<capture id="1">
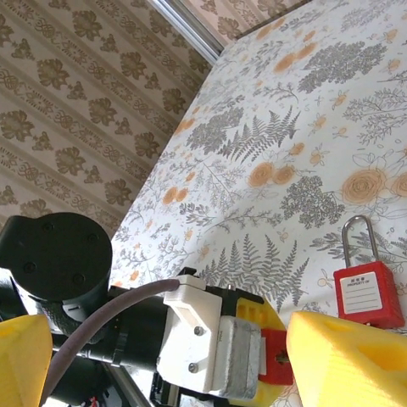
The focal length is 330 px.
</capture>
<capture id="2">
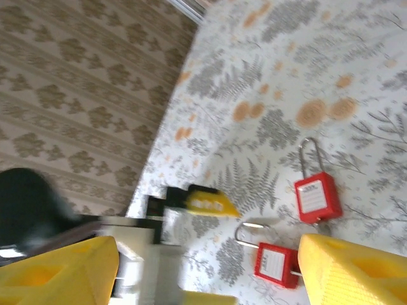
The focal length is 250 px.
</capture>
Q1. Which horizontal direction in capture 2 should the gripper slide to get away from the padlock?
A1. left

